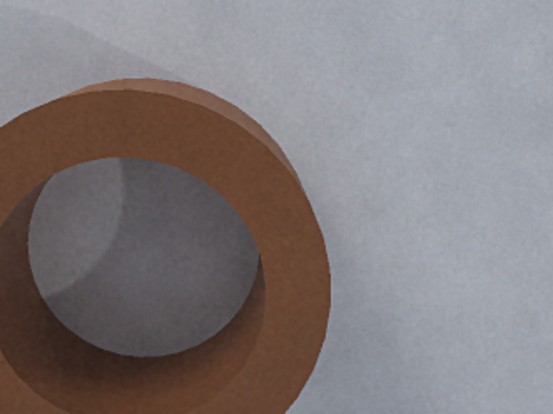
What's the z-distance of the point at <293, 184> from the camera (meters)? Estimated at 0.216 meters.
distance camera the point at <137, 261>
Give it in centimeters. It's about 26.8 centimeters away.
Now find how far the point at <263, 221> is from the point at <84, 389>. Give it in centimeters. I'd say 7.8 centimeters.
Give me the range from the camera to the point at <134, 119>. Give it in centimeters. Somewhere near 21.0 centimeters.
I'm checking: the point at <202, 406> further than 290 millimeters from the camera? Nope
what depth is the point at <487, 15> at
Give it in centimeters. 25.7 centimeters or so.
